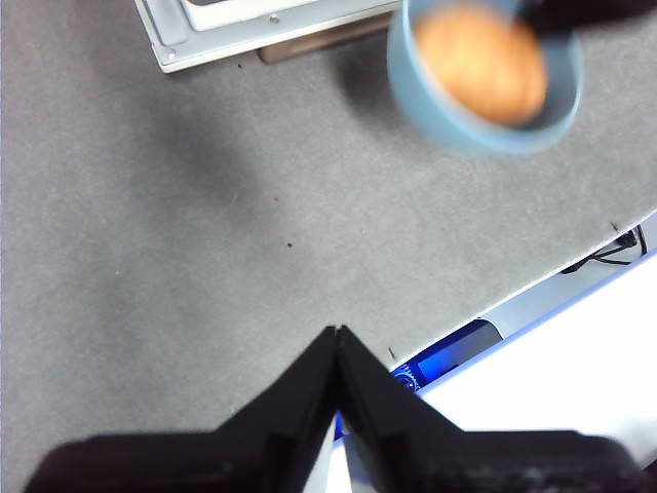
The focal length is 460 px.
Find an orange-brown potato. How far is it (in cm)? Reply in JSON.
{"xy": [482, 55], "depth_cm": 26.8}
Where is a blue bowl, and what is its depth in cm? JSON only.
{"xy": [436, 113], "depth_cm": 26.1}
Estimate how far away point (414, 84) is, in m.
0.259
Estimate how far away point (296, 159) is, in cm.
35.4
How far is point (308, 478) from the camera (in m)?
0.084
